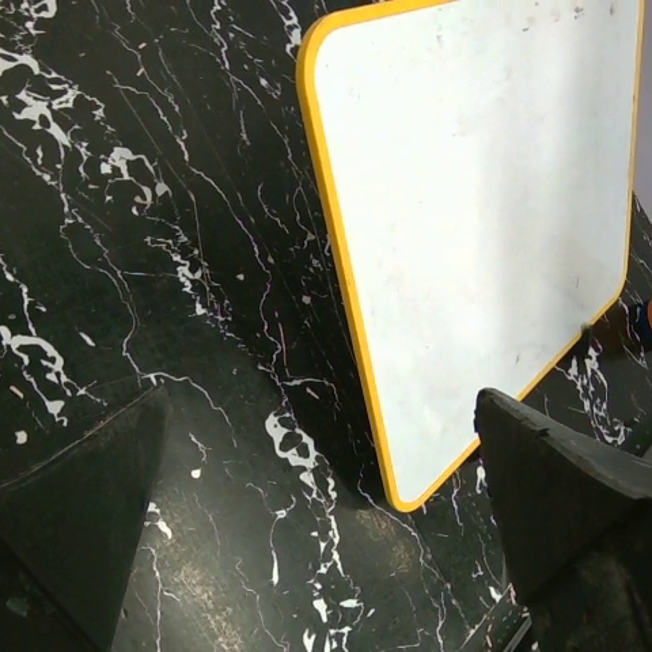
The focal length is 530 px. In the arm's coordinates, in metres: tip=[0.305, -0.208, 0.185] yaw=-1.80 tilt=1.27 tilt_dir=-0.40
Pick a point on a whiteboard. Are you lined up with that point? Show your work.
Whiteboard: at (469, 122)
Where the gripper would land if lowered vertically: (166, 460)
Gap right in the image ≈ 0.108 m
Gap up in the image ≈ 0.172 m
Image right, in the arm's axes = (cos(yaw), sin(yaw)) = (cos(-1.80), sin(-1.80)) = (-0.227, -0.974)
Image up, in the arm's axes = (-sin(yaw), cos(yaw)) = (0.974, -0.227)
Move = gap right × image right + gap up × image up = 0.108 × (-0.227, -0.974) + 0.172 × (0.974, -0.227) = (0.143, -0.144) m
New position = tip + move = (0.305, -0.208) + (0.143, -0.144) = (0.448, -0.352) m
Distance to move = √(0.143² + (-0.144)²) = 0.203 m
Lined up (within 0.02 m)? 0.203 ≥ 0.02, so no
